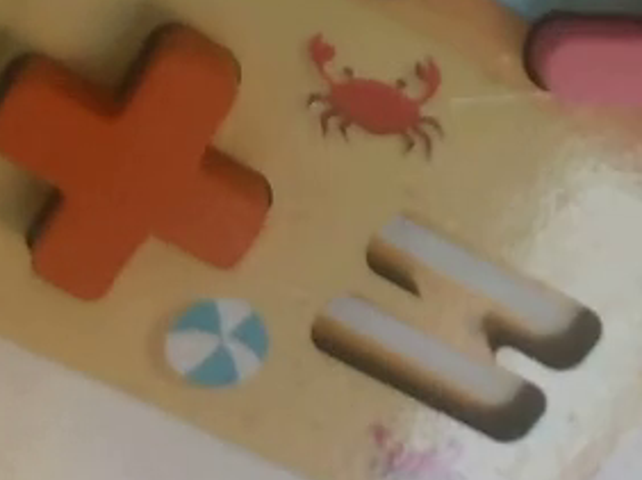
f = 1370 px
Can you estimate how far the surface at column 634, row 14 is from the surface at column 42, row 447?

10.1 cm

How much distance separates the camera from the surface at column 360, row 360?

19.2 cm

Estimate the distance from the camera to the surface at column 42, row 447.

19.9 cm

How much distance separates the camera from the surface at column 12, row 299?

18.4 cm

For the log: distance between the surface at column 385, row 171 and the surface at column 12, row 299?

5.1 cm

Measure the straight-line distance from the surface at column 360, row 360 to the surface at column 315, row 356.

0.6 cm

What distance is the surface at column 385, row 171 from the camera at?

17.9 cm

